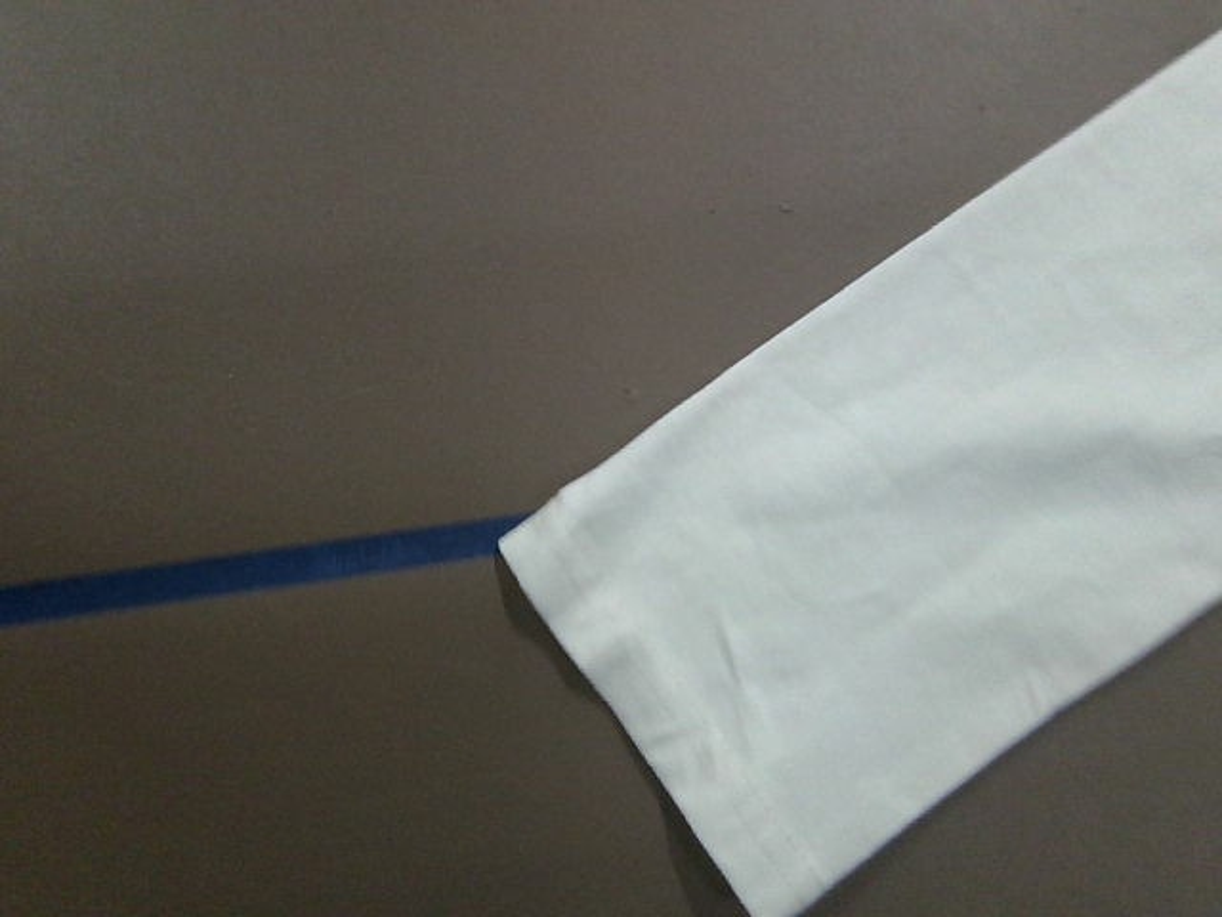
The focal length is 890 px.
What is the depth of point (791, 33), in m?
0.234
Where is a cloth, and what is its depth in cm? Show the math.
Position in the image: (940, 507)
Edge pixels: (850, 287), (1122, 665)
Span in pixels = sqrt((1122 - 850)^2 + (665 - 287)^2) = 466 px
Actual span ≈ 11.5 cm
Distance from the camera = focal length * actual span / span in pixels = 890 * 11.5 / 466 = 22.0 cm
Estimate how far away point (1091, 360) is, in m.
0.225
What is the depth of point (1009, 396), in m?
0.222
